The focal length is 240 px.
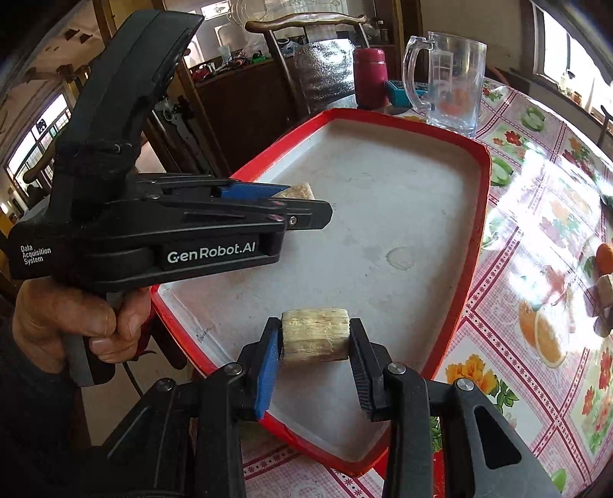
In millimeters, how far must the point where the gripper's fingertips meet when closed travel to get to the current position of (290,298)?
33

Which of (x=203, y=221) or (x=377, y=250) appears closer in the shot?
(x=203, y=221)

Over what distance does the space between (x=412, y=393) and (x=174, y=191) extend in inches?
6.10

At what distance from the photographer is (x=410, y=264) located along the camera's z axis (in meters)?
0.153

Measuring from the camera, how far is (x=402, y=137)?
0.234 meters

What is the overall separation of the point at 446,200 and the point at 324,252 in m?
0.120

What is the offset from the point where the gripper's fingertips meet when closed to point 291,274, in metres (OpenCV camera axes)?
(-0.016, -0.028, 0.035)

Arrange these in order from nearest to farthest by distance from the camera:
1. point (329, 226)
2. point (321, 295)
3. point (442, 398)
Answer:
point (442, 398)
point (321, 295)
point (329, 226)

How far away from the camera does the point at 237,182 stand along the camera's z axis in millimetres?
149

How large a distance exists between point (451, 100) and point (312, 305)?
0.997 ft

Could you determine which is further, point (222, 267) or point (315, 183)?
point (315, 183)

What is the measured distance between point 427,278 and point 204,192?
16.0 centimetres

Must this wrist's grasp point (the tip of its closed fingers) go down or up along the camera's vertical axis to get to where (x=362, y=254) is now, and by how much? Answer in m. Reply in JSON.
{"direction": "up", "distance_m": 0.043}

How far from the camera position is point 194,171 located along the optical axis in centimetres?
101.8

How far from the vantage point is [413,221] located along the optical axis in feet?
0.567

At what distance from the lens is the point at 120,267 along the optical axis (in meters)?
0.055

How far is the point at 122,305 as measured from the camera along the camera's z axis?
0.316 feet

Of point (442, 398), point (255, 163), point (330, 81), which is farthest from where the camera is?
point (330, 81)

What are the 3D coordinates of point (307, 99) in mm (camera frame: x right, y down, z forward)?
(-16, -485, 575)

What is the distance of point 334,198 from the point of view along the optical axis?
201 millimetres

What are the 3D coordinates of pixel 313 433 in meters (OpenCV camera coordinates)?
(0.000, 0.093, 0.104)

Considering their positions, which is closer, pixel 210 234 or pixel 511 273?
pixel 210 234

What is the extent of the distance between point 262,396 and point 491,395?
0.131 m

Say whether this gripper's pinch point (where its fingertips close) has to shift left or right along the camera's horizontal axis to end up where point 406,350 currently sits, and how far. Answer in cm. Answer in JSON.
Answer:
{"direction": "right", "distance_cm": 5.3}

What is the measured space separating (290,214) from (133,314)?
4.12 inches

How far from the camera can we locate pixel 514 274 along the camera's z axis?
13.3 cm

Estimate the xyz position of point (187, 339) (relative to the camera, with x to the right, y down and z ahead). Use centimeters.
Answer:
(-7.7, 4.7, 12.5)
